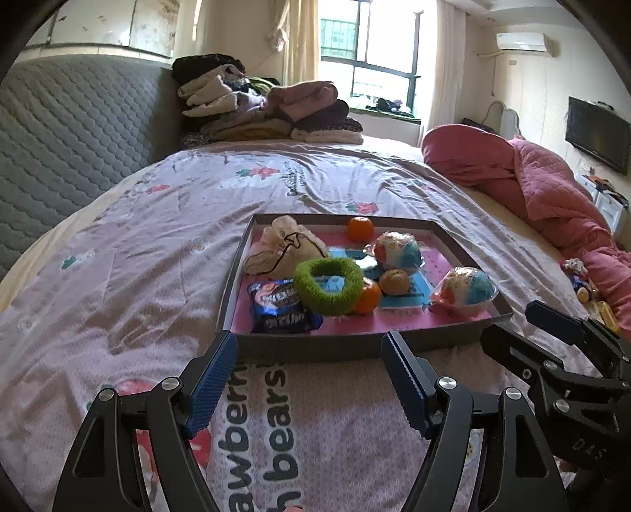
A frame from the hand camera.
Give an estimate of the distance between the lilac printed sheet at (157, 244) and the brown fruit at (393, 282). 32.6 centimetres
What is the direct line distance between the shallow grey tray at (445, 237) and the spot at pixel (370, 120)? 272.1 centimetres
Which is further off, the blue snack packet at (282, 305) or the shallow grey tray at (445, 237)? the shallow grey tray
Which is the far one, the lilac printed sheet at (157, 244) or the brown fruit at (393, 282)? the lilac printed sheet
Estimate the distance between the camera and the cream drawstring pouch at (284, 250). 25.9 centimetres
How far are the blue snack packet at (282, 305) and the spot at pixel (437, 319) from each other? 16.1 centimetres
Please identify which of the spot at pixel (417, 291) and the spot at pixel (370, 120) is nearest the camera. the spot at pixel (417, 291)
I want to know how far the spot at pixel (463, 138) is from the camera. 68.1 centimetres
